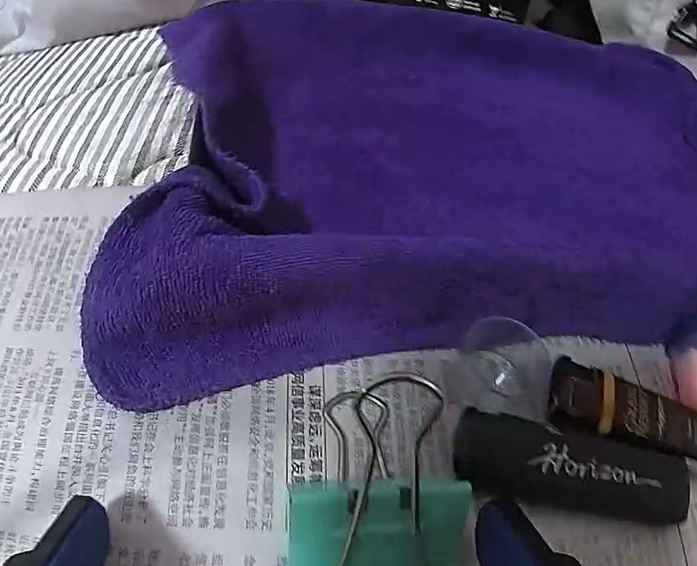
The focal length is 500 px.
How far back is the surface at x=513, y=5 relative to the surface at x=690, y=357, as seen by the camera in metres?
=> About 0.213 metres.
From the camera, how far is the surface at x=577, y=492 in metres?
=> About 0.115 metres.
Is the surface at x=420, y=365 in excess of 0.08 metres from the lens? True or false?
=> True.
